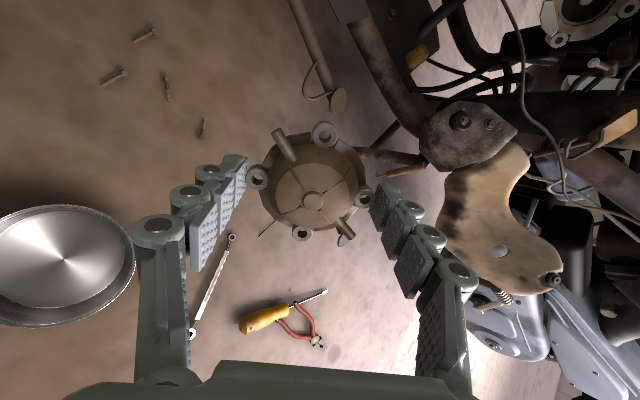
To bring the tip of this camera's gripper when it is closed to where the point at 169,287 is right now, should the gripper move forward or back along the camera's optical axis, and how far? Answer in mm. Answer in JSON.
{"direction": "back", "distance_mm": 84}

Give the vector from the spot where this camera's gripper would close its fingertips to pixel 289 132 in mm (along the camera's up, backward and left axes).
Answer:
(139, -388, 59)

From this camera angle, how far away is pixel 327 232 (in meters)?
0.63

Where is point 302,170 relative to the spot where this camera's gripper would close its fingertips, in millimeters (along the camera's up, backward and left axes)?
(14, 12, 5)

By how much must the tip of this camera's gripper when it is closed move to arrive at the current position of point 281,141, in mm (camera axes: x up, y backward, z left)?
(28, 16, 16)

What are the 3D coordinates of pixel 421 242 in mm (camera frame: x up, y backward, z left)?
(-18, -111, -44)

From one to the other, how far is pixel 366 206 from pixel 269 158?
0.218 feet

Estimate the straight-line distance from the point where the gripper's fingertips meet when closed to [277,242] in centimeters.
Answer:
41.6

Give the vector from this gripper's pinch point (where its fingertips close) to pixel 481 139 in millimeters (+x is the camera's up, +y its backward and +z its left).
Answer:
(72, -168, -203)

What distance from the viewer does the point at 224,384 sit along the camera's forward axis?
0.04m

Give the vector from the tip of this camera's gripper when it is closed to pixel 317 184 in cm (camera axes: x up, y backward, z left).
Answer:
(0.6, 1.0, -0.3)

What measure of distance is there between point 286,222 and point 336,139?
0.210 ft

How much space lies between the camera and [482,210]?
360mm

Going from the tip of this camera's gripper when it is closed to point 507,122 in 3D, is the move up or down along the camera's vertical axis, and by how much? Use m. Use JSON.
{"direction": "up", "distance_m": 0.087}

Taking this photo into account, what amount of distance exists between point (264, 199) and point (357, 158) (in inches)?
2.45

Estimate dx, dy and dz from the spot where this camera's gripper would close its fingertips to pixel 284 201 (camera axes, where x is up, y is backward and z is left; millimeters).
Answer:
(-3, 4, 16)

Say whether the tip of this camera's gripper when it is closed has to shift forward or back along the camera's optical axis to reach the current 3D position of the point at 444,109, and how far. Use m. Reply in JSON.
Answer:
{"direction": "forward", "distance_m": 0.174}

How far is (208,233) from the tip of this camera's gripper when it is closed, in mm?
66

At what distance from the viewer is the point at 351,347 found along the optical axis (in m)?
0.73

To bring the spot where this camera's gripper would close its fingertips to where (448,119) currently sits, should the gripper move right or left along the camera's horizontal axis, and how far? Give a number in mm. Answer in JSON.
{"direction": "right", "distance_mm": 166}
